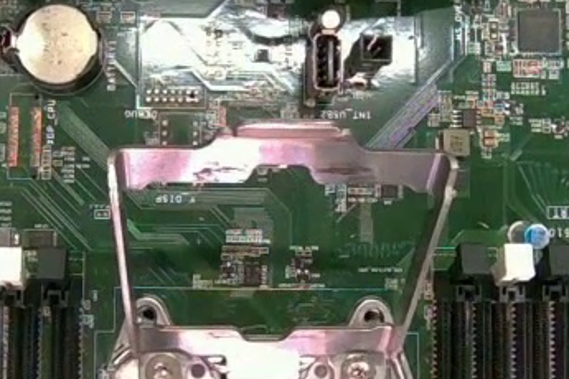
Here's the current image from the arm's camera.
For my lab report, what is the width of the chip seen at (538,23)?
Around 1.1cm, I'd say.
